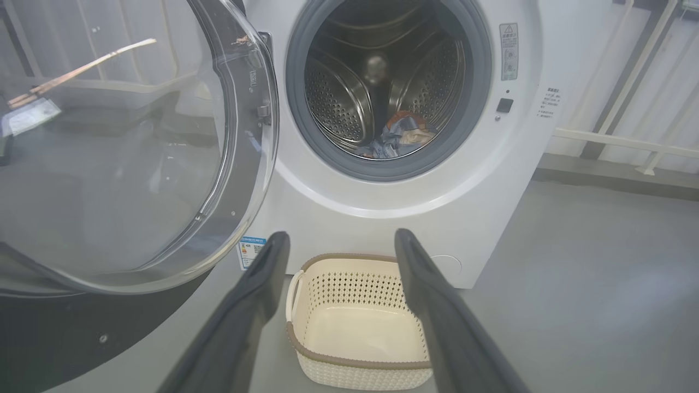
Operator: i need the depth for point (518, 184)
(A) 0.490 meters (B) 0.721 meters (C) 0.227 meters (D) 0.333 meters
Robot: A
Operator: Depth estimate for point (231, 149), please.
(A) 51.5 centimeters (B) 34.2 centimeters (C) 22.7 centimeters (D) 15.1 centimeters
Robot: B
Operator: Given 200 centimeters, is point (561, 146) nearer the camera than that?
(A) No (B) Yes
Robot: B
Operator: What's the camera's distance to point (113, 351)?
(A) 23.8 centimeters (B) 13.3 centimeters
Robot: A
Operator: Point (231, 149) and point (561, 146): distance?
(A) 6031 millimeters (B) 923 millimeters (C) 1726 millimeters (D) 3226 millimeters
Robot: C
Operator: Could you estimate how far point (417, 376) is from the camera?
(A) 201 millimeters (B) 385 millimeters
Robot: B
